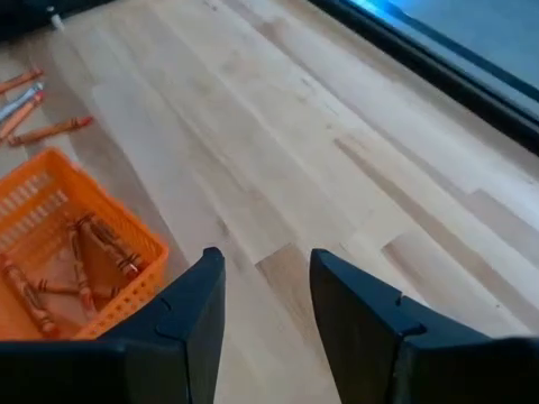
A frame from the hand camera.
Q: What two moves in the plane perpendicular to the gripper's axis would put the TCP in line with the grey crayon at (x=2, y=113) in metres?
A: 0.277 m left, 0.006 m up
Q: Where is the orange basket at (x=10, y=222) left-right relative to the gripper fingers, and how far in metres?
A: 0.201 m left
Q: fingertips to the grey crayon at (x=2, y=113), forward component along the gripper's pointing direction only in metres?
A: ~0.319 m
Q: How far in front of the end effector tip, along its axis, is the orange basket at (x=10, y=222) in metres?
A: ~0.179 m
